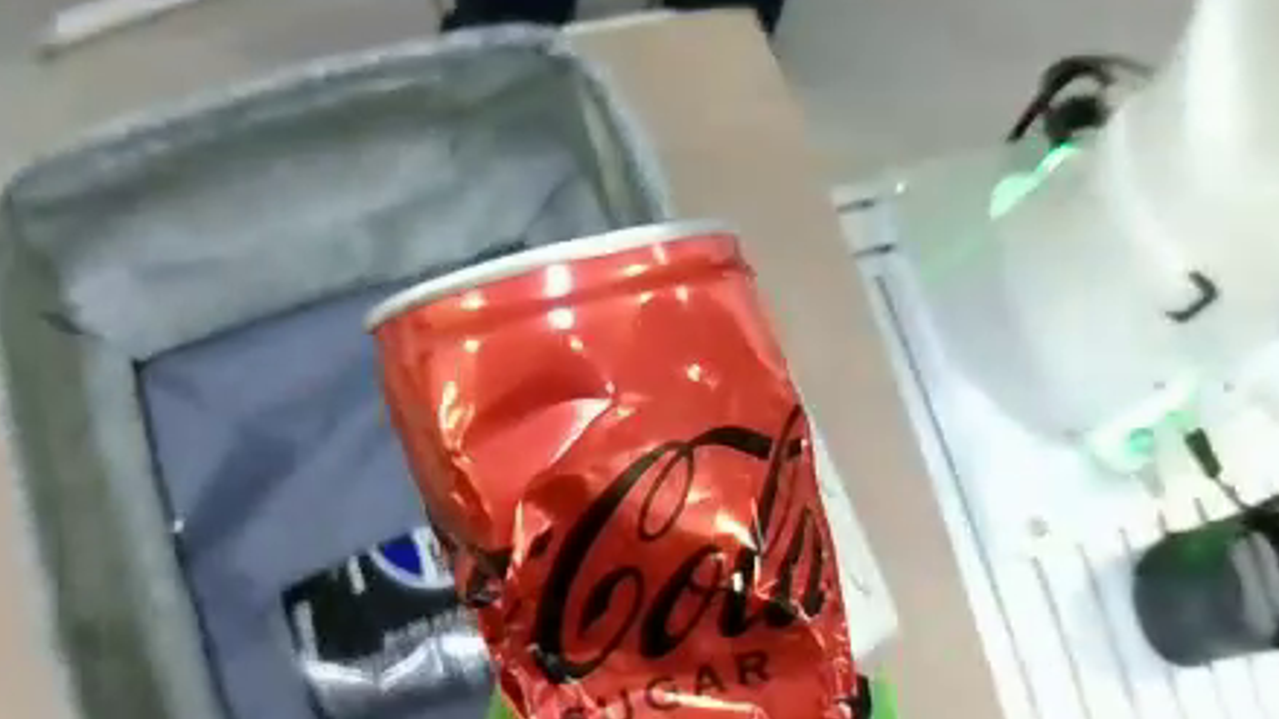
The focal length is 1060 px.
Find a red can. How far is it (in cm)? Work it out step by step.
Location: (595, 400)
Opposite edges: (520, 716), (842, 622)
Apparent span = sqrt((842 - 520)^2 + (716 - 622)^2) = 335 px
Actual span: about 4.1 cm
Depth = focal length * actual span / apparent span = 1060 * 4.1 / 335 = 13.0 cm
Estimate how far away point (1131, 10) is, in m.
1.531
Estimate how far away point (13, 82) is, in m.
1.365
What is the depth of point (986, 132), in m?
1.429
